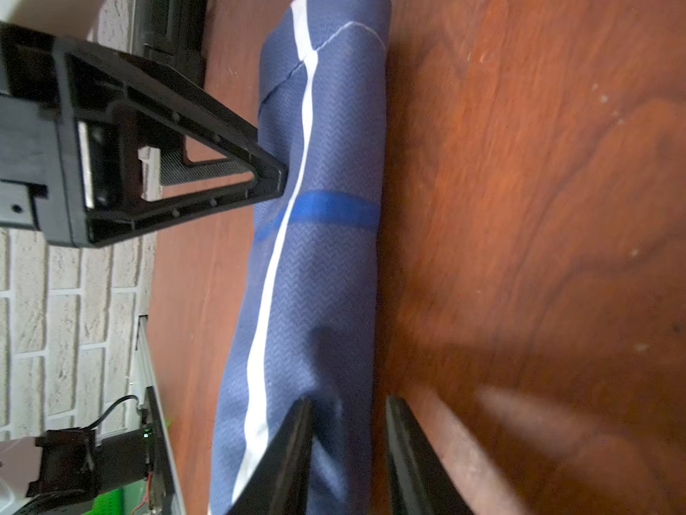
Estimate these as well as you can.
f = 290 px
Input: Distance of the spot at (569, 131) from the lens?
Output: Roughly 2.8 inches
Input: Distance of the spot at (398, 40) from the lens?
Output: Roughly 4.6 inches
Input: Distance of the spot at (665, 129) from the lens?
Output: Roughly 2.3 inches
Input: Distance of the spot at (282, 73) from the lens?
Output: Roughly 5.3 inches
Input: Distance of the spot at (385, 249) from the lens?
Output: Roughly 4.7 inches
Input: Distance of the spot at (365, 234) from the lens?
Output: Roughly 3.9 inches
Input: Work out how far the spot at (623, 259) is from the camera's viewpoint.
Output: Roughly 2.5 inches
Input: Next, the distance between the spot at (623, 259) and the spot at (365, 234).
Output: Roughly 2.7 inches
